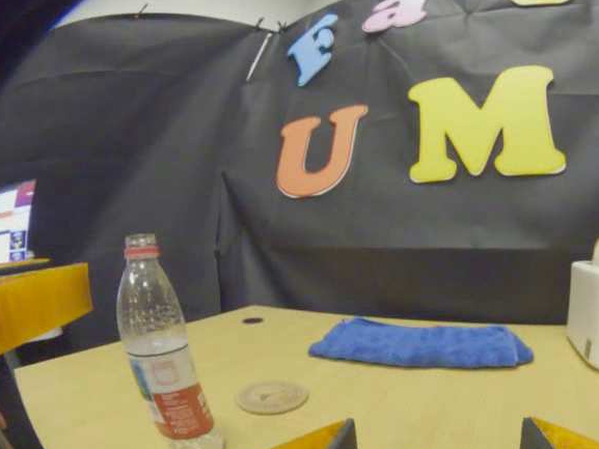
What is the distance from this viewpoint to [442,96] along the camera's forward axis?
0.700 metres

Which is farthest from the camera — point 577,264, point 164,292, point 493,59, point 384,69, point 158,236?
point 158,236

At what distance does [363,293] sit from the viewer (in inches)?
30.30

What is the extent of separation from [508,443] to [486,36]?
0.958 metres

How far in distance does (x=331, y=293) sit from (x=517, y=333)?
0.475m

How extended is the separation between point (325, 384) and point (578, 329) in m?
0.404

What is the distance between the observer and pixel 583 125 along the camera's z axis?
17.61 inches

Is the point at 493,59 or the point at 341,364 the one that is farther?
the point at 493,59

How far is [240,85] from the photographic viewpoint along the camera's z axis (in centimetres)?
136.1

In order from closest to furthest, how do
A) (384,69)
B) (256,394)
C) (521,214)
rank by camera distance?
(256,394)
(521,214)
(384,69)

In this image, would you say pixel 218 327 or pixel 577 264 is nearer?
pixel 577 264

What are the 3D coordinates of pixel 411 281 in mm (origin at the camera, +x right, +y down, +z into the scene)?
(243, 141, 683)

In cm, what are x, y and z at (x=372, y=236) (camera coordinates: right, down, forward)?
(17.0, 3.3, 76.3)

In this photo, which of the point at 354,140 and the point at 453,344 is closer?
the point at 453,344

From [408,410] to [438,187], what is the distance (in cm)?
53.4

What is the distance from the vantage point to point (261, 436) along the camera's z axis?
275 millimetres

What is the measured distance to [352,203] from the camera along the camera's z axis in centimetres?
82.3

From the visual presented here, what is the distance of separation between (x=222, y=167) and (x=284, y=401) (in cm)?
108.6

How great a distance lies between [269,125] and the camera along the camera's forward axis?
3.793 feet

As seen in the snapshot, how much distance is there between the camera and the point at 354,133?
87.1cm

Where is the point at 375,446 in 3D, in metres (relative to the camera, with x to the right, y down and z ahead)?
(0.048, 0.225, 0.233)

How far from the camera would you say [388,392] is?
344mm

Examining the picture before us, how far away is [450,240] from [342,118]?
520 mm
